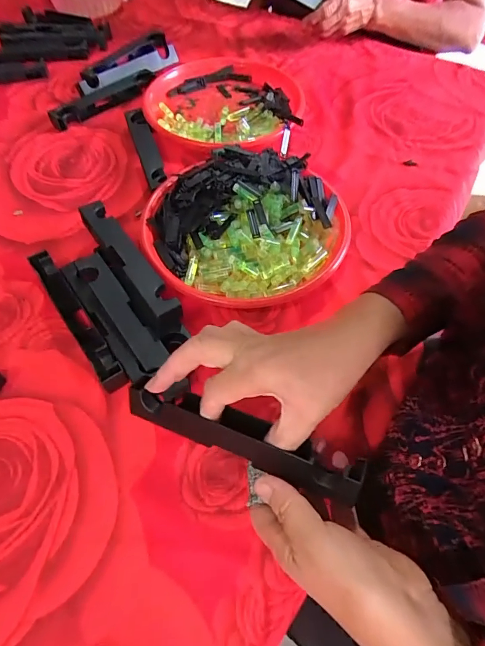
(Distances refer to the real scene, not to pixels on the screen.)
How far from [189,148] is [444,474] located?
1.714ft

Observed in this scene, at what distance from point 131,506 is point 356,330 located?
252 mm

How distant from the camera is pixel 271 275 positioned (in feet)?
1.563

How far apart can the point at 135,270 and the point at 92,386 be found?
0.428 ft

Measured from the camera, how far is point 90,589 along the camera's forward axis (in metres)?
0.334

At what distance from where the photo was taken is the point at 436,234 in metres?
0.543

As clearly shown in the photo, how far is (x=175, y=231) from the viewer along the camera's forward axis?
504 millimetres

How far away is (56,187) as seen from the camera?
58.6cm

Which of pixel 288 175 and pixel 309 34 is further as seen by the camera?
pixel 309 34

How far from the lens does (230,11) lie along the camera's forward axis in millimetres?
903

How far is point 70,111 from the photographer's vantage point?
2.125 ft

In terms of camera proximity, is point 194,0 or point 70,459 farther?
point 194,0

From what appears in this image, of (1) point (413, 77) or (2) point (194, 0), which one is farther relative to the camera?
(2) point (194, 0)

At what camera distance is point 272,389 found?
290 millimetres

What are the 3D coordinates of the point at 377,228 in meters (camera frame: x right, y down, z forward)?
(0.181, -0.126, 0.547)

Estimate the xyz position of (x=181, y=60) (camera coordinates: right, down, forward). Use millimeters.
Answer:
(-111, -474, 739)

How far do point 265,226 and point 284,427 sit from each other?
0.905ft

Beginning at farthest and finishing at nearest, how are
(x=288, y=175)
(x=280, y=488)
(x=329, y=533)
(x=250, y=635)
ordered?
(x=288, y=175), (x=250, y=635), (x=280, y=488), (x=329, y=533)

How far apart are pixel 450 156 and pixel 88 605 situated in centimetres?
72.0

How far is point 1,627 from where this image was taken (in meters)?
0.321

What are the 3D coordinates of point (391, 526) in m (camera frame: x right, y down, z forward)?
(0.138, 0.188, 0.379)

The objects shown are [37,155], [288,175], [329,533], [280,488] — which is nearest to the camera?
[329,533]

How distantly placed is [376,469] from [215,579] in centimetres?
18.0
